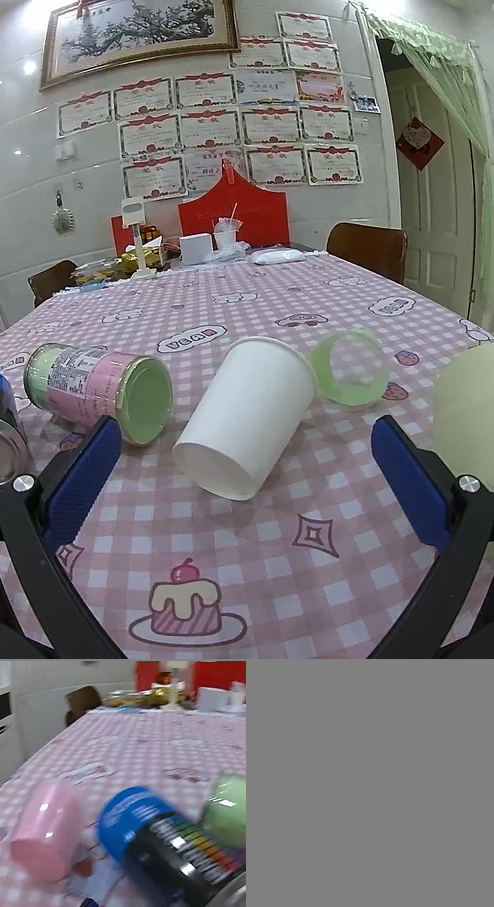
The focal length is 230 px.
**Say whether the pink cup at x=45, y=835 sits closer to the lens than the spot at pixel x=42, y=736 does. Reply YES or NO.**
YES

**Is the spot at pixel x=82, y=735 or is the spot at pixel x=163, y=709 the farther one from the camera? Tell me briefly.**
The spot at pixel x=163, y=709 is farther.

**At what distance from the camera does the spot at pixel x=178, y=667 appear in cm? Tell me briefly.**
69.4cm from the camera.

